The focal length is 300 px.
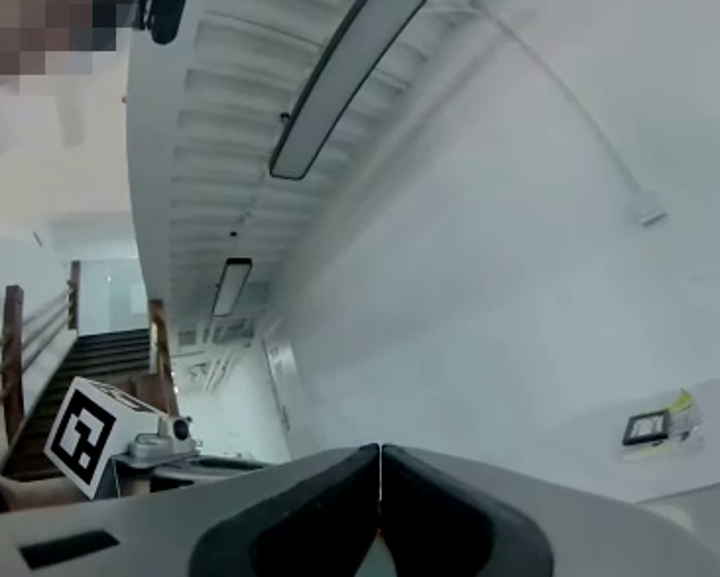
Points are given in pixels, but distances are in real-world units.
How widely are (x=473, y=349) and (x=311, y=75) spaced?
1353 millimetres

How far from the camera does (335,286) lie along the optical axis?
230.5cm

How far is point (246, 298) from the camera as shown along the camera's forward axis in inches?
142.54

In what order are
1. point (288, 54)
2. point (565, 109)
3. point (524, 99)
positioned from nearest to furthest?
point (565, 109), point (524, 99), point (288, 54)

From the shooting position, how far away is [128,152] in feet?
3.796

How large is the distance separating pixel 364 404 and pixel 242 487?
2.156m

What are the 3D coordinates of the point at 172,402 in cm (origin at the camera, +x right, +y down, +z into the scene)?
(-170.3, 99.8, 234.3)

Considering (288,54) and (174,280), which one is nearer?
(288,54)

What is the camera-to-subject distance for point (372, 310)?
192.1cm

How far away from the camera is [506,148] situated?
3.548 ft

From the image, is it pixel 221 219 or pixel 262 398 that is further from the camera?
pixel 262 398

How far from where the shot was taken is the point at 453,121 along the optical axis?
50.87 inches

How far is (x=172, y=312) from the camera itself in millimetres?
3246

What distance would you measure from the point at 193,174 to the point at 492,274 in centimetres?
183.5

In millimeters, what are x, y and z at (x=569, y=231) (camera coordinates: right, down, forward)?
(740, -213, 904)

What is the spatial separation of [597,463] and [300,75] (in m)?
1.918

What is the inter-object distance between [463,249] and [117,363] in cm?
427.4

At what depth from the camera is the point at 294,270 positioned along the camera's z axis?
116.18 inches

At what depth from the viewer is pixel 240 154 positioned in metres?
1.708

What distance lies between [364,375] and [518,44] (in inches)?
81.92

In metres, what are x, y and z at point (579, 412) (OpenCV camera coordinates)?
(0.809, 0.456, 0.876)

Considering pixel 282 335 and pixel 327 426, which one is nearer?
pixel 327 426

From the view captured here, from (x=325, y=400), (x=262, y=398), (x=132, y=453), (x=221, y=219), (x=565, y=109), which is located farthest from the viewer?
(x=262, y=398)
